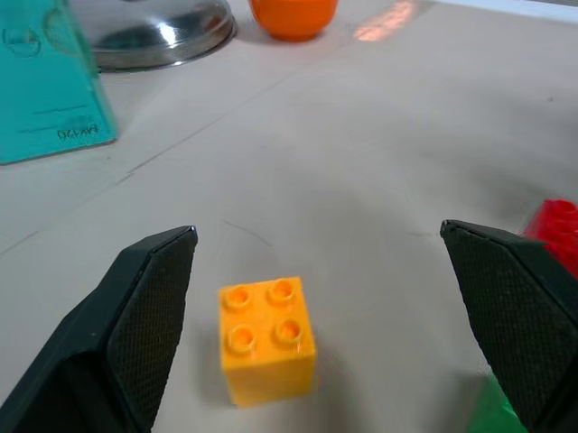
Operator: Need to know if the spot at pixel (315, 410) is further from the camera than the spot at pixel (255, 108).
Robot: No.
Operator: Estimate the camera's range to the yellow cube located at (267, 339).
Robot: 11.9 cm.
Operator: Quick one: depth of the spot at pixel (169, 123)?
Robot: 28.4 cm.
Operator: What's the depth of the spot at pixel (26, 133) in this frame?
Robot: 23.1 cm.
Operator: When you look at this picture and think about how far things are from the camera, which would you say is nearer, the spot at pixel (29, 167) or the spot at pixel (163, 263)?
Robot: The spot at pixel (163, 263).
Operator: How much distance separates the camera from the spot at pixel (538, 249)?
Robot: 7.2 cm.
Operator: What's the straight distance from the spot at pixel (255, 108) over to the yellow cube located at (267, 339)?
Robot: 22.6 cm.
